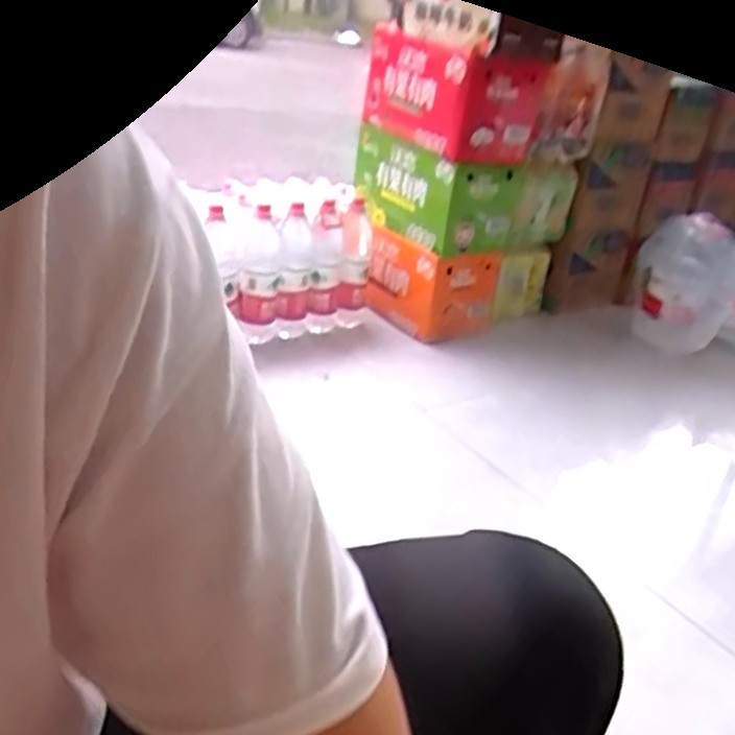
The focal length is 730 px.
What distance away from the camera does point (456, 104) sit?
4.744 ft

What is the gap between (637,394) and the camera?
2.050 m

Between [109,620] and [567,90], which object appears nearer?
[109,620]

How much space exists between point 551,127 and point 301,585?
1.472 metres

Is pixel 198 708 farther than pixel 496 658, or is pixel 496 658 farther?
pixel 496 658

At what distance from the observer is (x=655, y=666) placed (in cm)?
95.0

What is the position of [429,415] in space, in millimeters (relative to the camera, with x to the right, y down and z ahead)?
(129, 99, 1531)

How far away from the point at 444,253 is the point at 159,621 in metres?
1.374

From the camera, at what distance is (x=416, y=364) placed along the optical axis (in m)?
1.663

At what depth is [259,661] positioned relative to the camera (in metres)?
0.262

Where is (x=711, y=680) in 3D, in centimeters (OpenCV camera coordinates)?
(43.6, 39.6, 93.2)

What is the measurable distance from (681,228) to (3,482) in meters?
1.679

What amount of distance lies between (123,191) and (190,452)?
8.8cm

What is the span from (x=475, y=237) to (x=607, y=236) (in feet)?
1.385

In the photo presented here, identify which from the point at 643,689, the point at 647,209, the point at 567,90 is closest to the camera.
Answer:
the point at 643,689

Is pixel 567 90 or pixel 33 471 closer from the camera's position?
pixel 33 471

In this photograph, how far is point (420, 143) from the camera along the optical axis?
153.8cm

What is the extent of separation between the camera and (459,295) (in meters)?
1.682

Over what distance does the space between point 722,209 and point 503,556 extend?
1896mm

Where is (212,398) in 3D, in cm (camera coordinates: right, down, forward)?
(-5.4, 1.1, 25.4)

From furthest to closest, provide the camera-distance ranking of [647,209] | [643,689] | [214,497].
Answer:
[647,209]
[643,689]
[214,497]

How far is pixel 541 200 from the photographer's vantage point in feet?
5.409

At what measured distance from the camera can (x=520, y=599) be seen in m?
0.463
